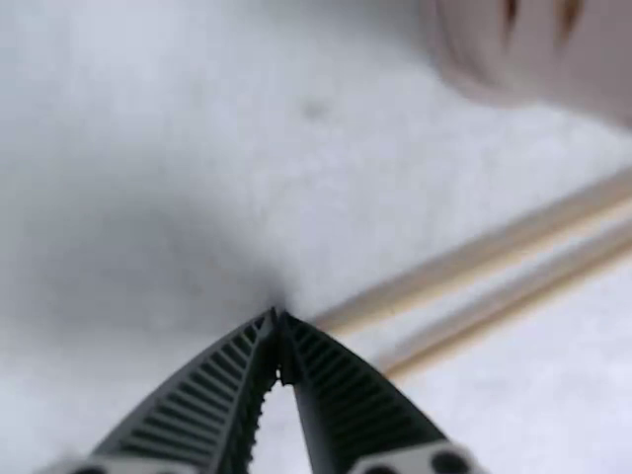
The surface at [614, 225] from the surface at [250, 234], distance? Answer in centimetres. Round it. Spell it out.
nine centimetres
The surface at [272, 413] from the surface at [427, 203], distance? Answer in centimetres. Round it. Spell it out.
eight centimetres
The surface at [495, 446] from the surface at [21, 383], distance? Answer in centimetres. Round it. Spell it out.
sixteen centimetres
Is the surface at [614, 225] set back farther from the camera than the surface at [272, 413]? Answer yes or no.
no
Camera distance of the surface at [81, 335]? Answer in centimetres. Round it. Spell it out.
thirteen centimetres
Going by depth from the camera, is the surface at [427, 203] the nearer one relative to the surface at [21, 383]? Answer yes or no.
yes
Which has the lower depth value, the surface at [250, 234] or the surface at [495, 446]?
the surface at [250, 234]
